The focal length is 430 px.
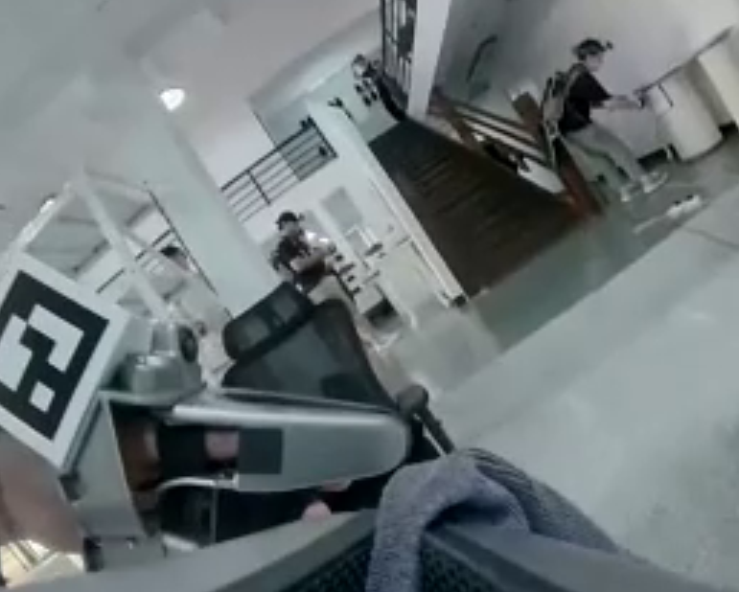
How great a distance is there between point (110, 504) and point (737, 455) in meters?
1.35

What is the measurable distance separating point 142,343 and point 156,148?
6.863 feet

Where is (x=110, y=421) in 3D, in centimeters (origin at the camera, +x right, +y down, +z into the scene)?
(-10.6, 5.0, 16.1)

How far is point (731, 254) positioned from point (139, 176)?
2970 millimetres

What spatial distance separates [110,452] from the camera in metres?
0.16

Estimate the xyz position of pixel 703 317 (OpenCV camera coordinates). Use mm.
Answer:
(1420, 86, 1563)

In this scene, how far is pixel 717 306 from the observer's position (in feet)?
5.10

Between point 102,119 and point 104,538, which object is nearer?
point 104,538

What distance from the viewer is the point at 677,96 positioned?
276.7cm

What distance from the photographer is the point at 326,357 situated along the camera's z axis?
150.2 centimetres

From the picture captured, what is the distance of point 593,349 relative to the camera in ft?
6.40

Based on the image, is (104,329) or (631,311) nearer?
(104,329)

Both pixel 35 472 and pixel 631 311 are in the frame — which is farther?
pixel 631 311

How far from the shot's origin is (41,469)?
0.17 m

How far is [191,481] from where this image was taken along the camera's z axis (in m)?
0.17

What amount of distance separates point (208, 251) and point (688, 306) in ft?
7.35

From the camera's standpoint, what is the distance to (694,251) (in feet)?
6.07

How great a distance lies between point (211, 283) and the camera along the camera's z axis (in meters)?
1.97

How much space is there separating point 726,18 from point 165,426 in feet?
12.86

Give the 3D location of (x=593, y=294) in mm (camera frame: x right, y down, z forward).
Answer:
(1073, -11, 1931)

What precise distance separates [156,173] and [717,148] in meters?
3.78
